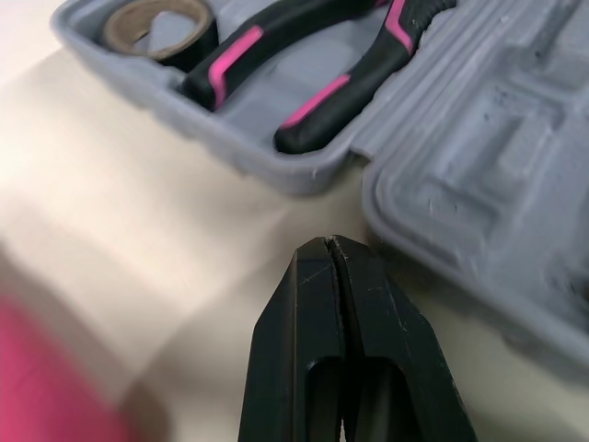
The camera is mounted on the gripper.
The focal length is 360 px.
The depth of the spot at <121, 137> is 0.127 m.
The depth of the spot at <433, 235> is 0.083 m.
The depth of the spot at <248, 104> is 0.122 m.
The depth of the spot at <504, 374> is 0.086 m.
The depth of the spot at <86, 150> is 0.125 m.
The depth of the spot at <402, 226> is 0.083 m.
